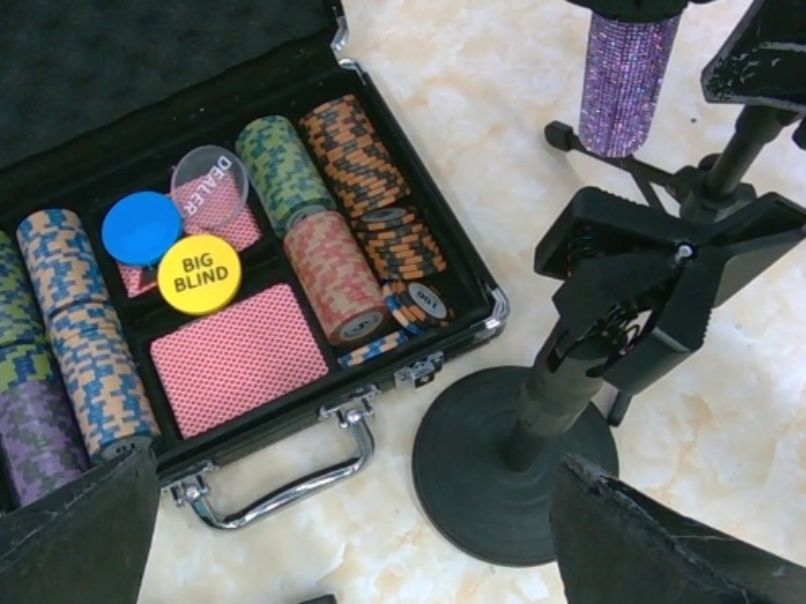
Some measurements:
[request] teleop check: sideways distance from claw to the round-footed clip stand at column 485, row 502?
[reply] It's 7.3 centimetres right.
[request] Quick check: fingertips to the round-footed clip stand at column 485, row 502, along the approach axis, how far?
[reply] The round-footed clip stand at column 485, row 502 is 10.8 centimetres ahead.
